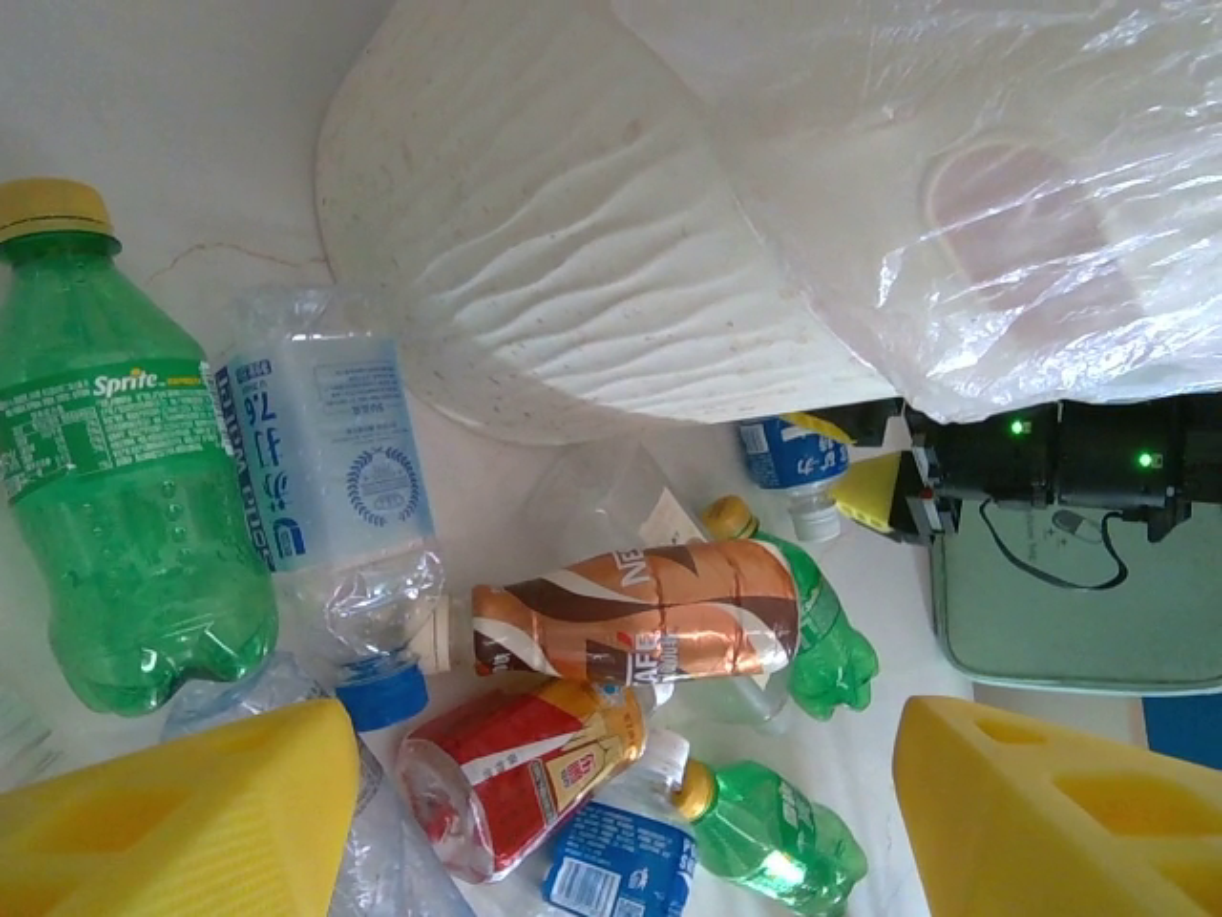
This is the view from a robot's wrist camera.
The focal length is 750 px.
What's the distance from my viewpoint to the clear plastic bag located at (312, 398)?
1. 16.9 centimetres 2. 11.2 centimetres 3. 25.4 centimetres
3.
